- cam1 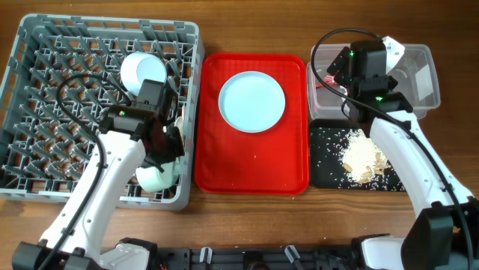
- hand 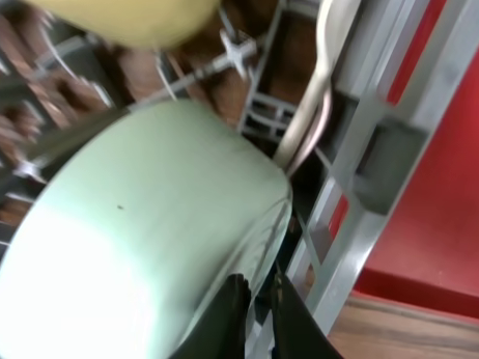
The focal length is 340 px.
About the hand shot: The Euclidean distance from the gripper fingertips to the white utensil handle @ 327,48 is 9.5cm.
